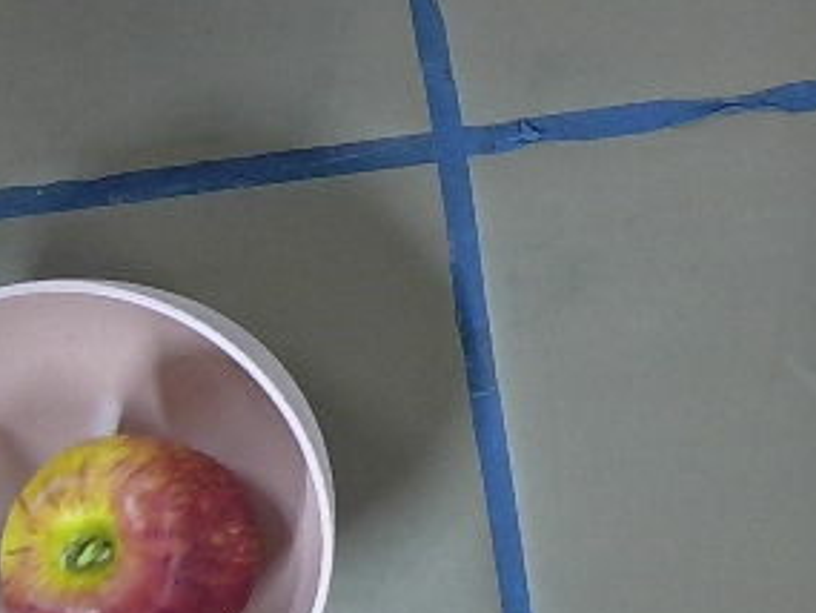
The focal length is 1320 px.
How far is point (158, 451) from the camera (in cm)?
40.3
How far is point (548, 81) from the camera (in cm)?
42.8
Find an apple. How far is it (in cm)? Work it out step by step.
Position in the image: (133, 545)
Opposite edges: (11, 516), (247, 595)
Apparent size = sqrt((247 - 11)**2 + (595 - 516)**2) = 249 px
Actual size ~ 7.4 cm
Depth = focal length * actual size / apparent size = 1320 * 7.4 / 249 = 39.2 cm
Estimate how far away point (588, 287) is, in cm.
43.9
